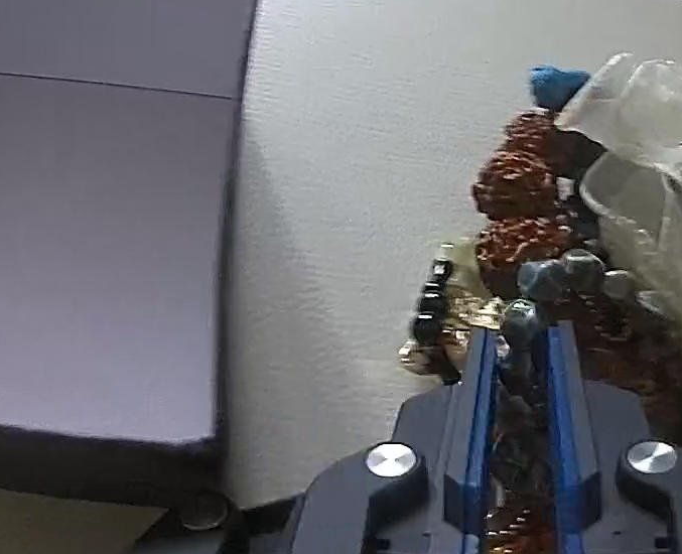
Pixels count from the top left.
Estimate the camera's range to the spot at (394, 25).

From where the picture was taken, the spot at (394, 25) is about 20.0 cm away.

What's the camera's distance to the spot at (410, 329)?

The depth of the spot at (410, 329) is 14.8 cm.

camera to the spot at (300, 397) distance pls

The camera sees the spot at (300, 397) at a depth of 13.7 cm.

Depth of the spot at (73, 70) from the viewer?

Judging by eye, the spot at (73, 70) is 15.4 cm from the camera.

depth of the spot at (84, 289)

The z-distance from the camera to the spot at (84, 289) is 13.6 cm.

